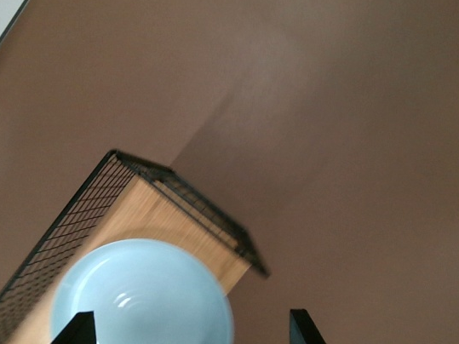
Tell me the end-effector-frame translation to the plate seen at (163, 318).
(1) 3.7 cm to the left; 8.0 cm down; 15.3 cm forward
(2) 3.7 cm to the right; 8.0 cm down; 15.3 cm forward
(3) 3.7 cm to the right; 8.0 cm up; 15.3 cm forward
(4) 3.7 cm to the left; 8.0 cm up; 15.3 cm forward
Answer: (1)
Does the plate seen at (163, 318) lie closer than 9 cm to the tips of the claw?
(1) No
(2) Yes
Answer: (1)
